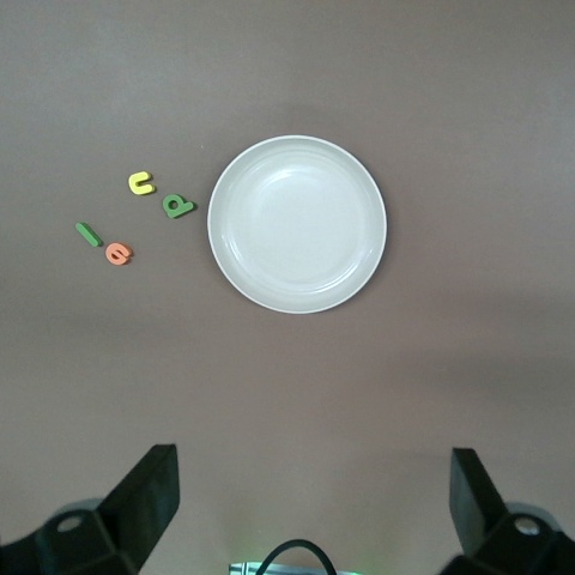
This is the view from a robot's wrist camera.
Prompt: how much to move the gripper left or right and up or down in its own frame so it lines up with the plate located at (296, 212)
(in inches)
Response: 1.8in left; 4.1in up

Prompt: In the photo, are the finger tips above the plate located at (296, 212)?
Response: no

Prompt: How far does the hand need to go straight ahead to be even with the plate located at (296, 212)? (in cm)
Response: 38.3cm

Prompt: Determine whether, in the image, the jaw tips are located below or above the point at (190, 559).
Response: above

